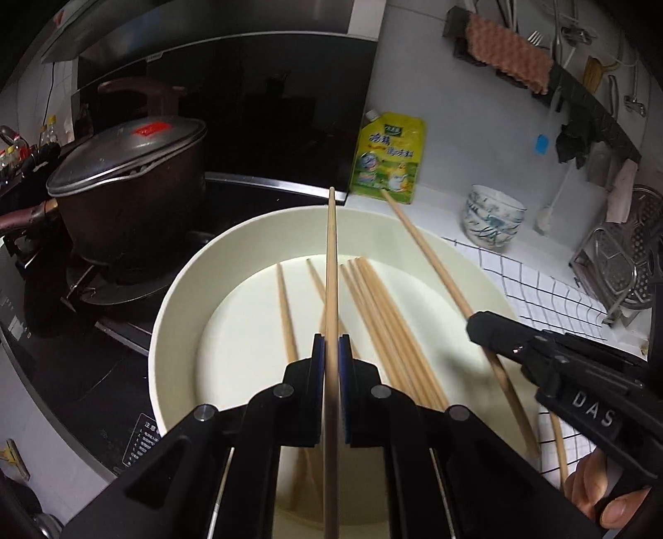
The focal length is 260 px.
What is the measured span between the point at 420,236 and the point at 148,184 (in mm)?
221

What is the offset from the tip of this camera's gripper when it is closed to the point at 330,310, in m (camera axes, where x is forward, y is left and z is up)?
(0.009, 0.000, 0.017)

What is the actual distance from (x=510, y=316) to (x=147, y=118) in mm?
411

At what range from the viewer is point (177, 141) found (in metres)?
0.17

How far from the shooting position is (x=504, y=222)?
352 millimetres

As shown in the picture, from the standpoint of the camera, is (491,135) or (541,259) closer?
(491,135)

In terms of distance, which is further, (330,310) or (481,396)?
(481,396)

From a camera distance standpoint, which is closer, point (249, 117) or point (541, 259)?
point (249, 117)

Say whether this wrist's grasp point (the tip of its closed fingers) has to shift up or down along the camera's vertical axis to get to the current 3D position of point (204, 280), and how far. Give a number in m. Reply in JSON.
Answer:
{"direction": "up", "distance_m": 0.033}

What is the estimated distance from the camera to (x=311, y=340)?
20.8 centimetres

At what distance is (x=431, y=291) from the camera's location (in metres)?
0.27

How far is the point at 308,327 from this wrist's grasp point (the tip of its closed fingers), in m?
0.09

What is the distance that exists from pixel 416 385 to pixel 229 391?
14.5cm

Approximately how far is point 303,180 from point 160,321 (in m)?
0.38

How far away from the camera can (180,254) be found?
22.8 centimetres

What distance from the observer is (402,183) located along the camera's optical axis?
0.46m

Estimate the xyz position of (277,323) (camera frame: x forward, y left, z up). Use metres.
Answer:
(0.215, 0.046, -0.039)

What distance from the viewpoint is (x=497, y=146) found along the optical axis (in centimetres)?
38.5

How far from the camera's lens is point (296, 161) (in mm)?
421

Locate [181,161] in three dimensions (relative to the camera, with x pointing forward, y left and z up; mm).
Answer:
(178, 132, 103)

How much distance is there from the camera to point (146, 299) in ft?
0.71

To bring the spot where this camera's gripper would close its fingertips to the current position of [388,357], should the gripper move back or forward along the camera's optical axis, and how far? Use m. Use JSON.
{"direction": "forward", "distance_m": 0.070}

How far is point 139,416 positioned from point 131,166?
0.668 feet

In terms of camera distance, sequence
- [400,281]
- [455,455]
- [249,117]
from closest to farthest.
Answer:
[455,455], [400,281], [249,117]

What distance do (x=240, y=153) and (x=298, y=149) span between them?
0.383ft

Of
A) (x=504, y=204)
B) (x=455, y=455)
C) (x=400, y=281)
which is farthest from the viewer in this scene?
(x=504, y=204)

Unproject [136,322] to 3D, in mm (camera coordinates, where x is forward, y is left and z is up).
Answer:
(204, 203, -46)
